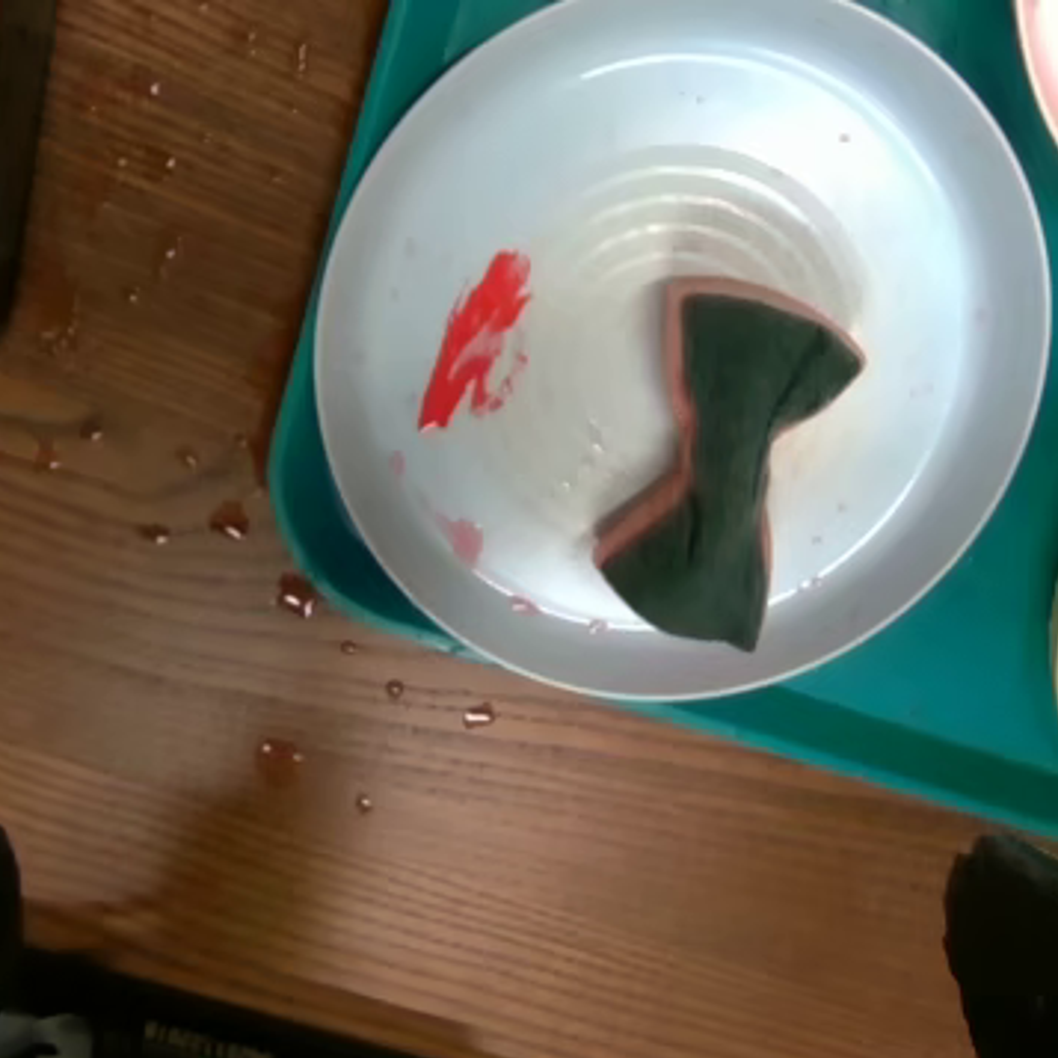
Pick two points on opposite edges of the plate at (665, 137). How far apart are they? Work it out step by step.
Real size ≈ 18.7 cm
Edges: (318, 349), (1044, 349)
Apparent size = 1044 - 318 = 726 px
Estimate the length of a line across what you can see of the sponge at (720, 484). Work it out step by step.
Real size ≈ 9.1 cm
Edges: (679, 636), (774, 293)
Apparent size = √((774 - 679)² + (636 - 293)²) = 356 px
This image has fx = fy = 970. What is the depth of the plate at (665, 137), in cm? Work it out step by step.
Depth = focal length × real size / apparent size = 970 × 18.7 / 726 = 25.0 cm
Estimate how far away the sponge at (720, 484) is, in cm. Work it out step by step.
Depth = focal length × real size / apparent size = 970 × 9.1 / 356 = 24.8 cm
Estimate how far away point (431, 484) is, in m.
0.278
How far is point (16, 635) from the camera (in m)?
0.299
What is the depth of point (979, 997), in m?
0.091
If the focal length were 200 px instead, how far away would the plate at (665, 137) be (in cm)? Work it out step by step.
Depth = focal length × real size / apparent size = 200 × 18.7 / 726 = 5.2 cm
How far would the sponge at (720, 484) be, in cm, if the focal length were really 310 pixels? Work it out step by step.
Depth = focal length × real size / apparent size = 310 × 9.1 / 356 = 7.9 cm
